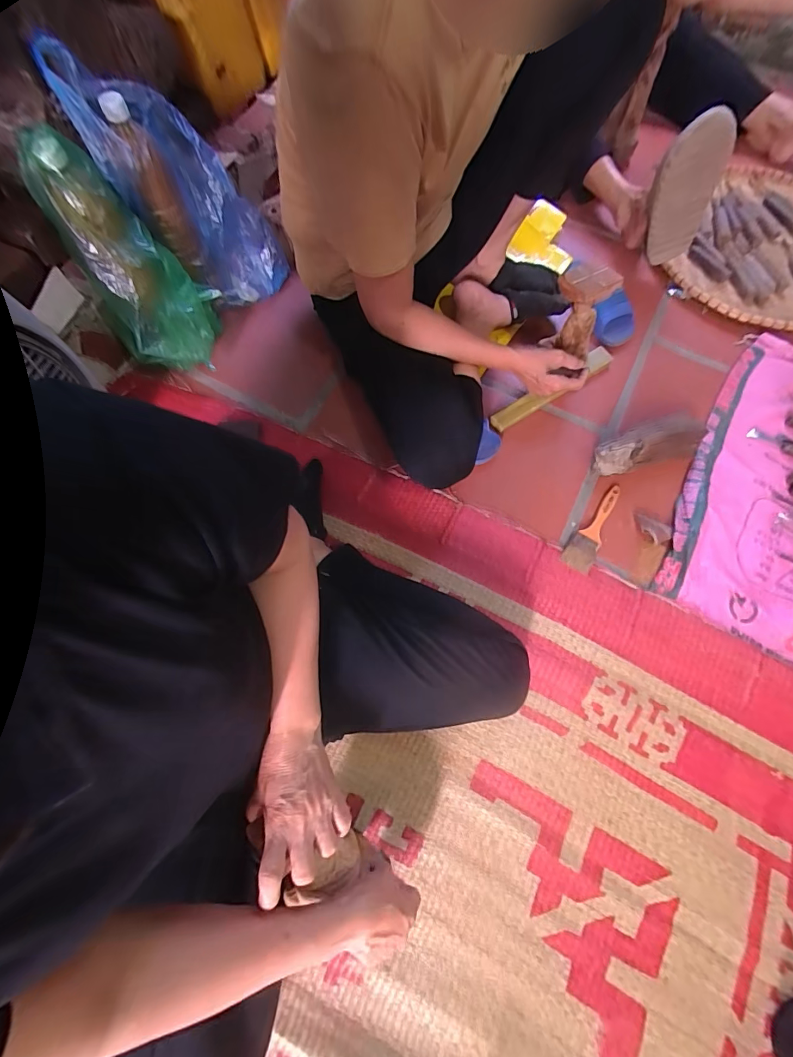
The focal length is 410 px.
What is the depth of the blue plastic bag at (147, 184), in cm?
66.1
